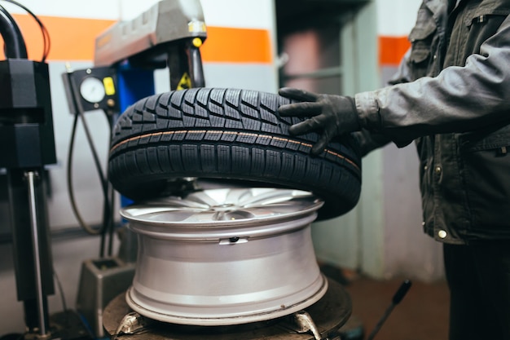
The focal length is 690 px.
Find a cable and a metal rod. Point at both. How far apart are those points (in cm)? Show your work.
Cable: pixel (70, 179), depth ≈ 238.4 cm
Metal rod: pixel (37, 249), depth ≈ 189.7 cm
Offset in the image plane ≈ 18.9 cm
Depth offset = 238.4 − 189.7 = 48.7 cm
Straight-line distance = √(offset in the image plane² + depth offset²) = √(18.9² + 48.7²) = 52.2 cm
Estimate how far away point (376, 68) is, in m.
3.50
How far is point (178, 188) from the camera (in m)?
1.95
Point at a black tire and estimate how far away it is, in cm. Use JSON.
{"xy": [226, 147], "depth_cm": 157.8}
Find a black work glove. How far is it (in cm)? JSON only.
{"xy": [320, 115], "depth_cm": 163.9}
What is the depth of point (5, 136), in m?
1.82
